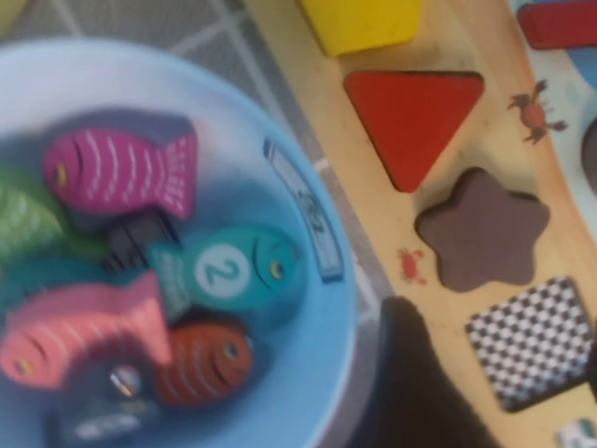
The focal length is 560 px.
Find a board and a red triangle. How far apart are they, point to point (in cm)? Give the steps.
Board: pixel (560, 187), depth ≈ 15.7 cm
Red triangle: pixel (410, 116), depth ≈ 14.9 cm
Offset in the image plane ≈ 4.6 cm
Depth offset = 15.7 - 14.9 = 0.8 cm
Distance = √(offset in the image plane² + depth offset²) = √(4.6² + 0.8²) = 4.7 cm
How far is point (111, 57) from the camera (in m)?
0.118
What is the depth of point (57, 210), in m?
0.148
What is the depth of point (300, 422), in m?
0.134
